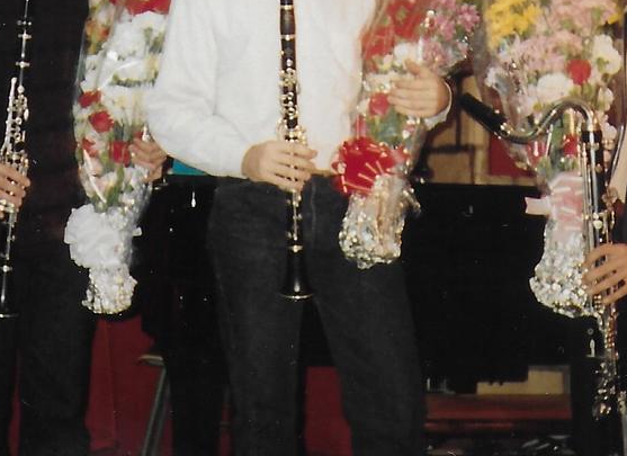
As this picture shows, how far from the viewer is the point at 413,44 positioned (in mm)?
2393

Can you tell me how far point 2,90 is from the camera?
101 inches

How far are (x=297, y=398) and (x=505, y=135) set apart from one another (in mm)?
833

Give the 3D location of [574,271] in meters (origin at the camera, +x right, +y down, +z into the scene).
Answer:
(0.58, 0.10, 2.43)

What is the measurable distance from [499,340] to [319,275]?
971mm

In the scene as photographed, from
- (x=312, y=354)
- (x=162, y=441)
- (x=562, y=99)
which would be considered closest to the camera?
(x=562, y=99)

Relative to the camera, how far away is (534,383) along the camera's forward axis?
450cm

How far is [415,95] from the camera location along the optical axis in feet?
7.76

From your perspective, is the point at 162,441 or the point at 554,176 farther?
the point at 162,441

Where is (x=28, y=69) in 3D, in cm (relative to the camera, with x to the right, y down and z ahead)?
(-70, -39, 254)

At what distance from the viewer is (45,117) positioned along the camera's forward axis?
103 inches

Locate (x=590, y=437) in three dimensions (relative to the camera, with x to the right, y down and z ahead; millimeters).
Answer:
(698, 530, 2770)

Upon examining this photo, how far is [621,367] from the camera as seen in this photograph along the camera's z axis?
2.49 metres

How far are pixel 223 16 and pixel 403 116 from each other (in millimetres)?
478

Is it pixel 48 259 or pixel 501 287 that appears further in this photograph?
pixel 501 287

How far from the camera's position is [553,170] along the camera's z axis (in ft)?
8.15

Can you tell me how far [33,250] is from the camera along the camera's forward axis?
8.35 ft

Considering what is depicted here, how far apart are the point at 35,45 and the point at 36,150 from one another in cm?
26

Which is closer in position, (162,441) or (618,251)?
(618,251)

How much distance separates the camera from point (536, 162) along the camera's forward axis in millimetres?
2516

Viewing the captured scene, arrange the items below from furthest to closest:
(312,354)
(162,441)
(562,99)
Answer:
1. (162,441)
2. (312,354)
3. (562,99)

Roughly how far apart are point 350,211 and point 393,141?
7.6 inches

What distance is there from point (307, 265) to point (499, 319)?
38.4 inches
